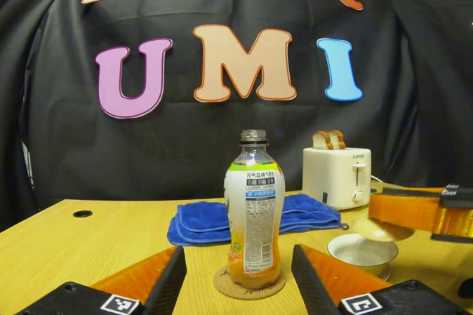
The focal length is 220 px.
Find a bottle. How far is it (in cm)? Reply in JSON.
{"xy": [254, 214], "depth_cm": 19.0}
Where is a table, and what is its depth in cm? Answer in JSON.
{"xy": [71, 245], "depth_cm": 27.0}
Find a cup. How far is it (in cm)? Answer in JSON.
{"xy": [363, 251], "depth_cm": 20.7}
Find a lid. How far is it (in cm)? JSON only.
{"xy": [384, 229], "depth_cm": 17.9}
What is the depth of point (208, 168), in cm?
69.7
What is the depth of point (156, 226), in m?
0.41
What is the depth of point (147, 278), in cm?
9.2
